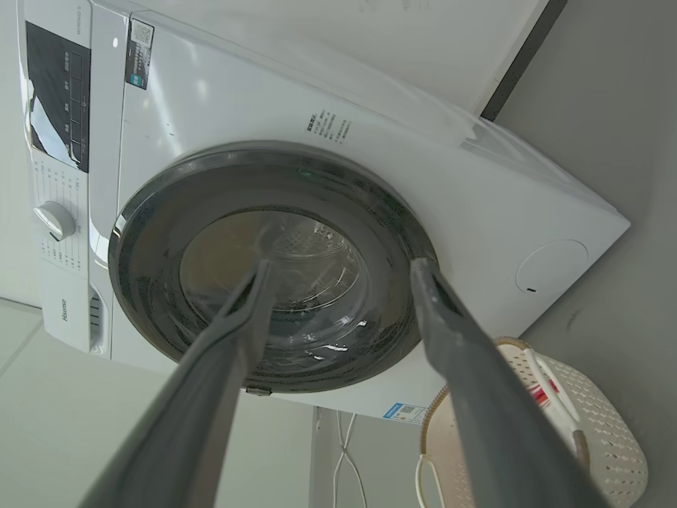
Compared with point (403, 252), point (348, 427) is farther from the lens by 33.7 inches.
Compared with point (258, 165), point (305, 425) is farther from the lens by 43.4 inches.
Compared with point (218, 188), point (477, 260) is farther from the lens by 4.6 inches.
Taking depth into account, point (403, 252) and point (477, 260) are 5.4 inches apart.
The distance from the camera to point (256, 83) is 14.8 inches.
The distance separating point (305, 425) and point (218, 188) is roughly 53.1 inches.
The distance separating point (348, 427) and point (256, 83) is roughly 50.4 inches.
